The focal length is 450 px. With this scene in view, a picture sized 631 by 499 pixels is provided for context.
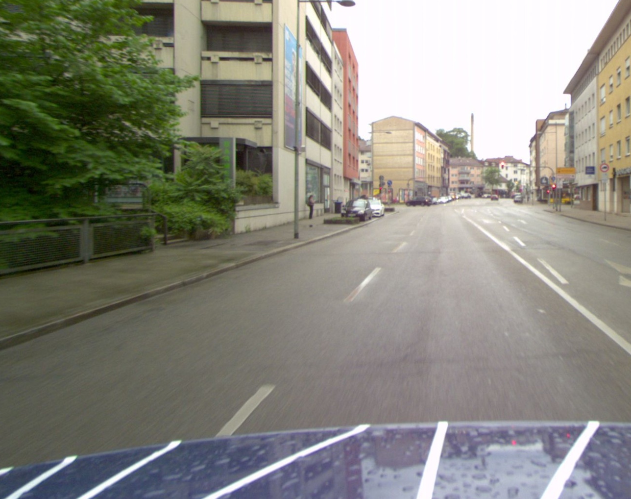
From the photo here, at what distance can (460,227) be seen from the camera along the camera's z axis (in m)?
22.4

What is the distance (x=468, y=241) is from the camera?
1561 cm

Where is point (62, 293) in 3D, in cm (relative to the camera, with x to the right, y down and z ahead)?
(-399, 65, 916)

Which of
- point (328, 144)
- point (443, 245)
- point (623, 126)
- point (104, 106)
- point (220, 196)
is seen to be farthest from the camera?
point (328, 144)

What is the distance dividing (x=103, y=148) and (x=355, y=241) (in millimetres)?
8424

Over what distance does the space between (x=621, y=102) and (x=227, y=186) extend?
96.3 feet

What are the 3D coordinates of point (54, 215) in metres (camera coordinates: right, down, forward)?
(-5.24, -0.83, 11.45)

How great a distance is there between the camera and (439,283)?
8.44 metres

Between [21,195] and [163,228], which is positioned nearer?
[21,195]

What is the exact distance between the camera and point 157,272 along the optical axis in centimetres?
1094

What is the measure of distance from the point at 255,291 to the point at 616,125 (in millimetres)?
34496

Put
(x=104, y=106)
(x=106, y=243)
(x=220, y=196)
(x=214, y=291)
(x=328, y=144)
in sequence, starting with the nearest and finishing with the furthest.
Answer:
(x=214, y=291)
(x=104, y=106)
(x=106, y=243)
(x=220, y=196)
(x=328, y=144)

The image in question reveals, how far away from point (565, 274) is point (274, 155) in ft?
60.5

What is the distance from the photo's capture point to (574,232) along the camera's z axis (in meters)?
18.0

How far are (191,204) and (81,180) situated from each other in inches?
253

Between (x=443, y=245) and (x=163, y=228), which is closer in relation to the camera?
(x=443, y=245)

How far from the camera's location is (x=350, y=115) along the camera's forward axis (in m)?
47.5

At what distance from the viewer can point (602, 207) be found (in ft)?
118

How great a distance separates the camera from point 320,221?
29.0 metres

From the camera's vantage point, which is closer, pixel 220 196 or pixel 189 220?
pixel 189 220

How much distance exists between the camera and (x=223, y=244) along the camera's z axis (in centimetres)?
1647

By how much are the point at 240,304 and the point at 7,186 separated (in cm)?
746

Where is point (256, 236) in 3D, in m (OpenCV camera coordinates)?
(-2.08, -0.62, 19.58)
